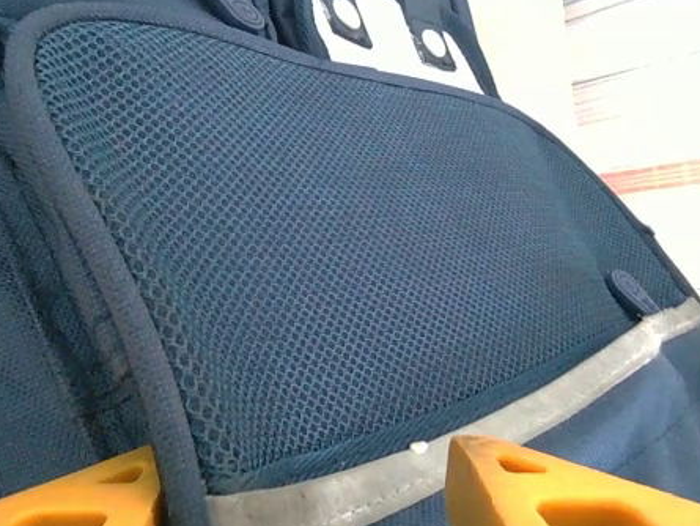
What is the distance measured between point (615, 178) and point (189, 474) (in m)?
0.703

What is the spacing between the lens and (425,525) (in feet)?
0.328

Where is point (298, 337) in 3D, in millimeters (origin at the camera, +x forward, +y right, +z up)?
(100, -9, -12)

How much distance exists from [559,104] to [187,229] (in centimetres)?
58.6

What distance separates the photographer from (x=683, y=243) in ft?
2.138

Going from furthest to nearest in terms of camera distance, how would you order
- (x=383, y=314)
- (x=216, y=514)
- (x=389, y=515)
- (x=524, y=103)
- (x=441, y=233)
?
(x=524, y=103) → (x=441, y=233) → (x=383, y=314) → (x=389, y=515) → (x=216, y=514)

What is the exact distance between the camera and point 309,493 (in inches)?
3.38

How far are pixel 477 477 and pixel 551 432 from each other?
0.210 ft

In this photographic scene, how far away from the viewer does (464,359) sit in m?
0.128

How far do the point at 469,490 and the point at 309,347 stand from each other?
33 mm

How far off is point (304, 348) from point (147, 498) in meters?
0.035

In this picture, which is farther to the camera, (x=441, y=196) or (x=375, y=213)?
(x=441, y=196)

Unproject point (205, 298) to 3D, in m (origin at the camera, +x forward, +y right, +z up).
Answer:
(0.092, -0.022, -0.005)

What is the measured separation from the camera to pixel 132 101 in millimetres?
101

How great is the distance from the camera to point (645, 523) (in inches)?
2.72

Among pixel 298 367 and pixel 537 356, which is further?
pixel 537 356

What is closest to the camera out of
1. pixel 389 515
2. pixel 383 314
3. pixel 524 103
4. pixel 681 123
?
pixel 389 515

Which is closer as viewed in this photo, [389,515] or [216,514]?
[216,514]

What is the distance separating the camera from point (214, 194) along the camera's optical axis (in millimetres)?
102

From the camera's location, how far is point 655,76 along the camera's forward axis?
25.82 inches

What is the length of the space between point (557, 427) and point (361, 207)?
2.57 inches

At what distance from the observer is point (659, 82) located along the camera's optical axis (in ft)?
2.142

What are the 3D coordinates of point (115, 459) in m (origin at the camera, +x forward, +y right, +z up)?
(0.083, -0.032, -0.027)
